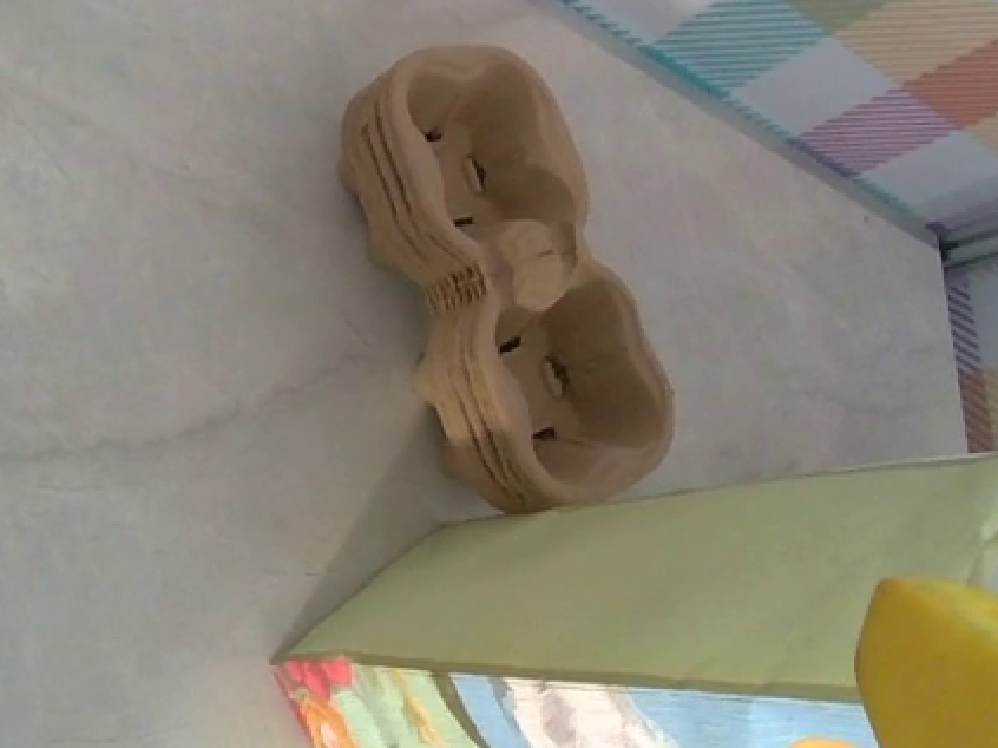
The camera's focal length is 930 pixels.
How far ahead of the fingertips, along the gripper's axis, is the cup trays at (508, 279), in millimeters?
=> 299 mm
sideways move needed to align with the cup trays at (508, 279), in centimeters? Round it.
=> 5 cm right
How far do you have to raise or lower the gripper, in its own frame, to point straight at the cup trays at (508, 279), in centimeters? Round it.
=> 11 cm down
